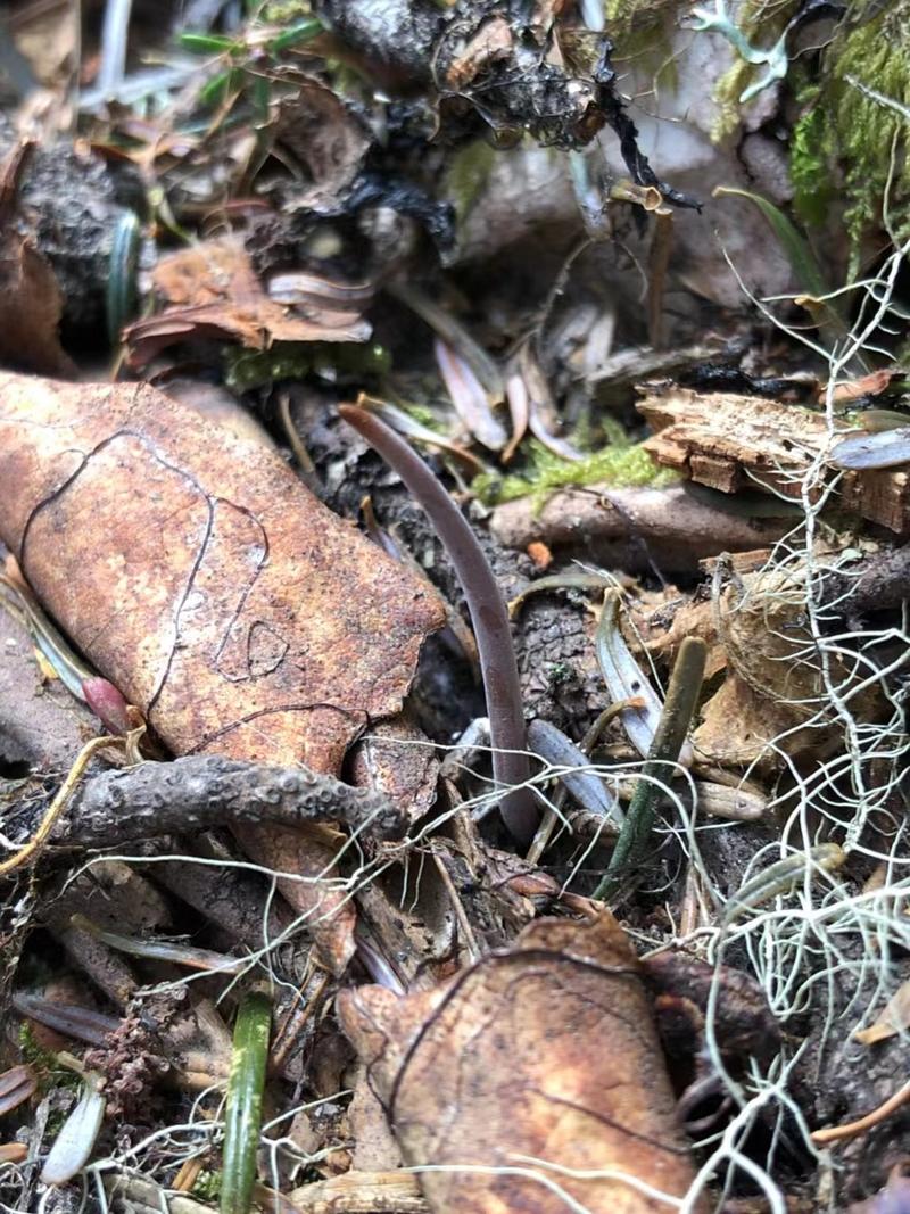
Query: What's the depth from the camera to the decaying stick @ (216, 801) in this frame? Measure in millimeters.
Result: Depth: 109 millimeters.
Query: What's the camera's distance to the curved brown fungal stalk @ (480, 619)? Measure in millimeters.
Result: It's roughly 116 millimeters from the lens.
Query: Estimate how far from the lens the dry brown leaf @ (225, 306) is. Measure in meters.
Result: Maybe 0.142 meters.
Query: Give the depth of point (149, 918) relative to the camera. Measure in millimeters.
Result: I'd say 117 millimeters.
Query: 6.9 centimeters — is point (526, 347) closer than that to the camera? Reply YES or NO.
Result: NO
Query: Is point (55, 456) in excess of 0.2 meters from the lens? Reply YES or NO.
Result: NO
